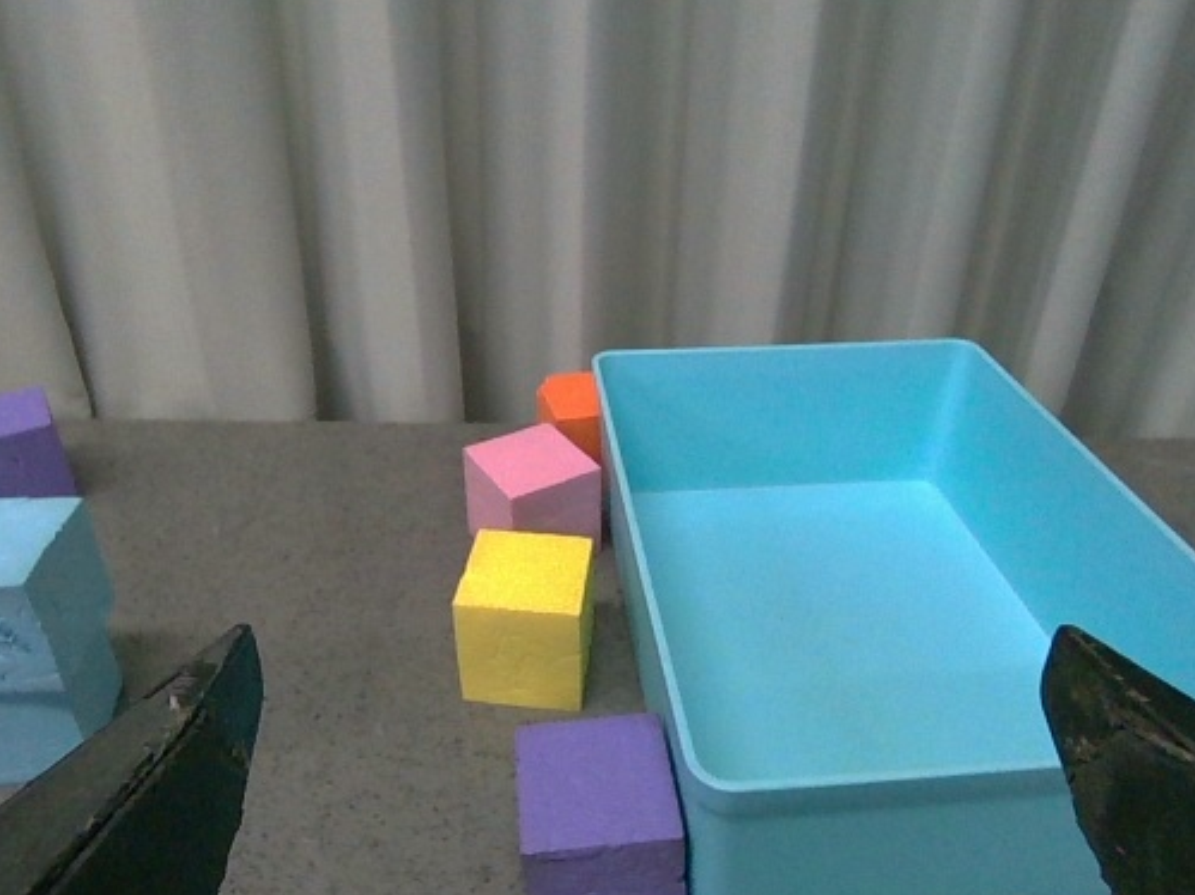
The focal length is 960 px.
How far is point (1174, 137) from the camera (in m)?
0.628
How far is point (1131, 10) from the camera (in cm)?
57.5
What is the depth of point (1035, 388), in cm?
70.7
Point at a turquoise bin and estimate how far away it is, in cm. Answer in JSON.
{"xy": [858, 532], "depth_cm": 59.0}
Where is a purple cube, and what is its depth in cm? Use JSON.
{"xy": [604, 838], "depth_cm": 33.3}
